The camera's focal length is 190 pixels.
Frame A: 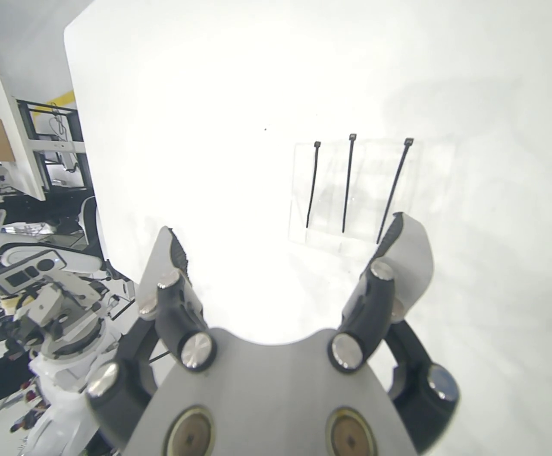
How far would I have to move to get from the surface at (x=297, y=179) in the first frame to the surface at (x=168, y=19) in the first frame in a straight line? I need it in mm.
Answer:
The surface at (x=297, y=179) in the first frame and the surface at (x=168, y=19) in the first frame are 276 millimeters apart.
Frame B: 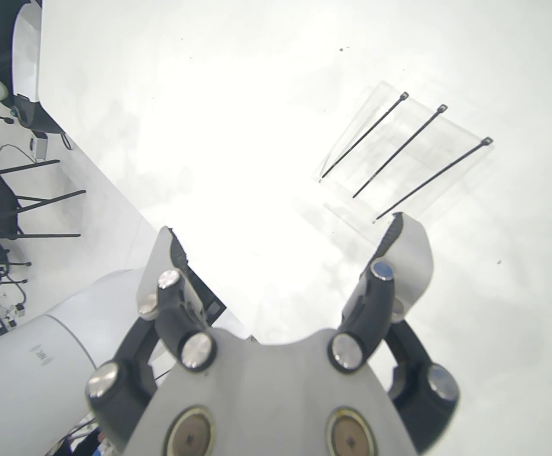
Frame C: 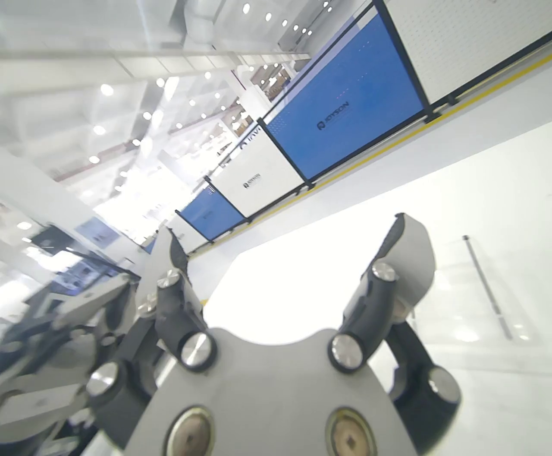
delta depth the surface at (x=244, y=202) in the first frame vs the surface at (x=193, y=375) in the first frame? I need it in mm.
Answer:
Relative to the surface at (x=193, y=375) in the first frame, the surface at (x=244, y=202) in the first frame is further back by 206 millimeters.
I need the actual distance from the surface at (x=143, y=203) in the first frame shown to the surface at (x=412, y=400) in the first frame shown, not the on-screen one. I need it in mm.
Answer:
The segment joining the surface at (x=143, y=203) in the first frame shown and the surface at (x=412, y=400) in the first frame shown has a length of 483 millimeters.
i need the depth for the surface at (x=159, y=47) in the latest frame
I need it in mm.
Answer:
The surface at (x=159, y=47) in the latest frame lies at roughly 3434 millimeters from the camera.
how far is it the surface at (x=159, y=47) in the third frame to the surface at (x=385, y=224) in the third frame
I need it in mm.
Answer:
A string stretched from the surface at (x=159, y=47) in the third frame to the surface at (x=385, y=224) in the third frame would measure 4961 millimeters.
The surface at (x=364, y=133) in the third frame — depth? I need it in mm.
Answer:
The scene depth at the surface at (x=364, y=133) in the third frame is 1890 millimeters.
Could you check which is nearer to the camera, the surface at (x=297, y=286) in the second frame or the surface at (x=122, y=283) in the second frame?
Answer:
Looking at the surface at (x=297, y=286) in the second frame and the surface at (x=122, y=283) in the second frame, what sits nearer the lens is the surface at (x=297, y=286) in the second frame.
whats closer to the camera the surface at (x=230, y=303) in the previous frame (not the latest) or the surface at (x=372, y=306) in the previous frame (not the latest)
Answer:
Checking the surface at (x=230, y=303) in the previous frame (not the latest) against the surface at (x=372, y=306) in the previous frame (not the latest), the one with less depth is the surface at (x=372, y=306) in the previous frame (not the latest).
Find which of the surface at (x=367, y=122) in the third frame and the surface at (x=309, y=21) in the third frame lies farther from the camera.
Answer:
For the surface at (x=367, y=122) in the third frame versus the surface at (x=309, y=21) in the third frame, the deeper object is the surface at (x=309, y=21) in the third frame.
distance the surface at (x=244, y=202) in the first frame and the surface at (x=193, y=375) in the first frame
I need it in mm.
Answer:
Straight-line distance, the surface at (x=244, y=202) in the first frame to the surface at (x=193, y=375) in the first frame: 218 millimeters.
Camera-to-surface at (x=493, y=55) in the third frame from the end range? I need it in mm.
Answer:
The surface at (x=493, y=55) in the third frame from the end has a depth from the camera of 119 millimeters.
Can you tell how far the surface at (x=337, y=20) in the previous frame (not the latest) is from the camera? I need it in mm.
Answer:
The surface at (x=337, y=20) in the previous frame (not the latest) lies at roughly 182 millimeters from the camera.
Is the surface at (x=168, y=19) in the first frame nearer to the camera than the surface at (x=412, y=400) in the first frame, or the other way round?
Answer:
Of the two, the surface at (x=412, y=400) in the first frame and the surface at (x=168, y=19) in the first frame, the one nearest the camera is the surface at (x=412, y=400) in the first frame.
